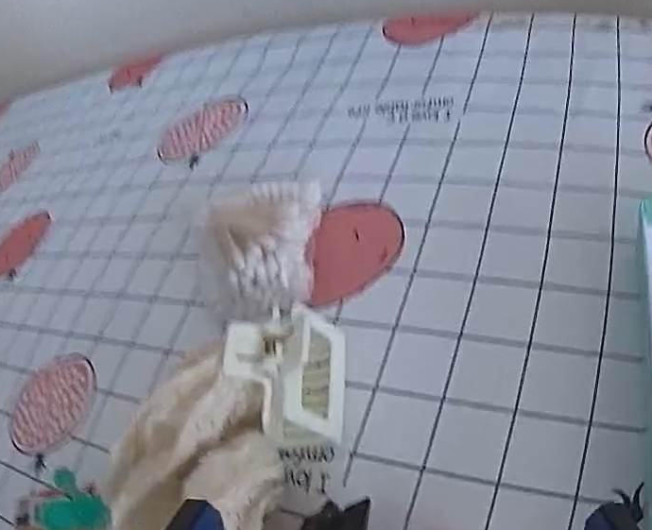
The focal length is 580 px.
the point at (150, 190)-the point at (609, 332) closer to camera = point at (609, 332)
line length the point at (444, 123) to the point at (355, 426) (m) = 0.182
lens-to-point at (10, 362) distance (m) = 0.346
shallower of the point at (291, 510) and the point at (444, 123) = point at (291, 510)
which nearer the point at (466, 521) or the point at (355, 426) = point at (466, 521)
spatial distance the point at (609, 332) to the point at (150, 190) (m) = 0.305
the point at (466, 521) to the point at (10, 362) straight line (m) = 0.308
